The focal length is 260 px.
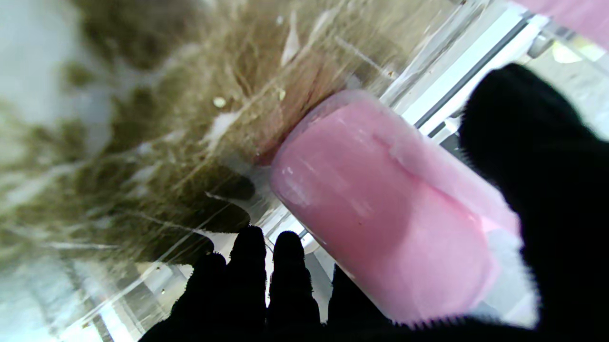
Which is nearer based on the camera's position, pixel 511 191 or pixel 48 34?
pixel 48 34

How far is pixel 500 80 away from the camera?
6.1 centimetres

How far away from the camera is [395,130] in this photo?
0.332ft

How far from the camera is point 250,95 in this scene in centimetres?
6.7

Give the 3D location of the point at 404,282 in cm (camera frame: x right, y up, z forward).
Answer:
(3.9, -4.0, 9.3)

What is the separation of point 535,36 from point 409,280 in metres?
0.310

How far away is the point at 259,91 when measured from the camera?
6.8 centimetres

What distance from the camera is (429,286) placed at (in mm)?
91

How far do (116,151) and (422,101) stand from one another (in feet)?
1.055

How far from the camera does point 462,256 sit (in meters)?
0.088

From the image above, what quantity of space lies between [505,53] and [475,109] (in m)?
0.285

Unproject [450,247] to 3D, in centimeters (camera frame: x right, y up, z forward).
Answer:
(5.3, -2.7, 8.9)

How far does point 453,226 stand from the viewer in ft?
0.293

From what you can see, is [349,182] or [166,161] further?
[349,182]

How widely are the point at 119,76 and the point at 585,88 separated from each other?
0.374 meters

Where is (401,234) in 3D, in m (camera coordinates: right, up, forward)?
(0.037, -0.023, 0.091)

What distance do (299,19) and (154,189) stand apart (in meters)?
0.056

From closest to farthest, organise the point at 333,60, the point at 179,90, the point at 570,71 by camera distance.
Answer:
the point at 179,90, the point at 333,60, the point at 570,71

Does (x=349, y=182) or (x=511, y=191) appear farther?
(x=349, y=182)

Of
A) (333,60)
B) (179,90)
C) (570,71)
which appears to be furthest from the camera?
(570,71)

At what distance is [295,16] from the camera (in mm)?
57

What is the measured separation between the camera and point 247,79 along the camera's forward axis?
61 mm

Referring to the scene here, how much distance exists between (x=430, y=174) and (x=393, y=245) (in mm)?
29
